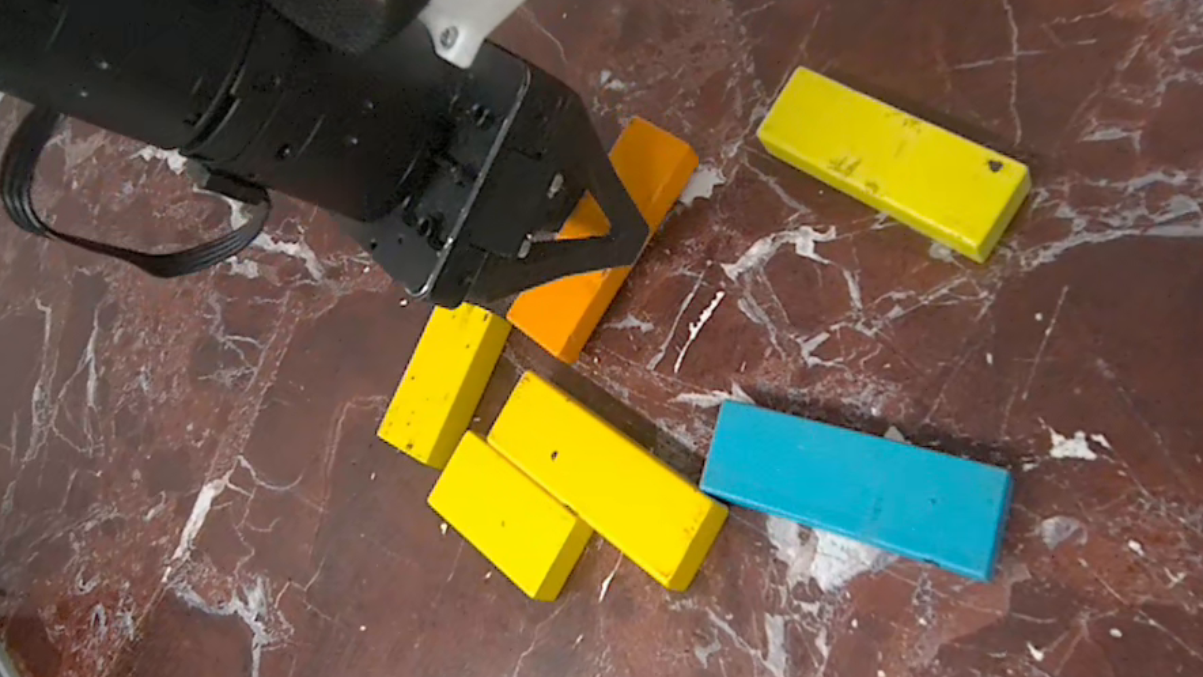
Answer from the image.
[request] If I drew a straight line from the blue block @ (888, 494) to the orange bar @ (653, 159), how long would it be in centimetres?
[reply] I'd say 14.4 cm.
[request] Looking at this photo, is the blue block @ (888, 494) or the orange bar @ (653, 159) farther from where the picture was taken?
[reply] The orange bar is the more distant one.
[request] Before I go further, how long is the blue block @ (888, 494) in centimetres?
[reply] Around 8.9 cm, longest side.
